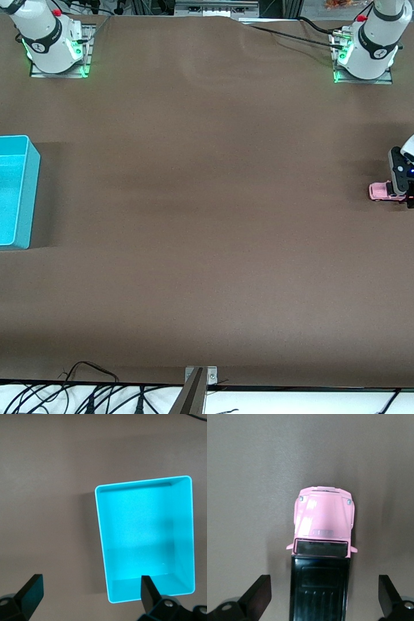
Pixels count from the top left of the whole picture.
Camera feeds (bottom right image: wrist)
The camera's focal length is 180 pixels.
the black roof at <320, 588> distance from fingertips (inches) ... 1.0
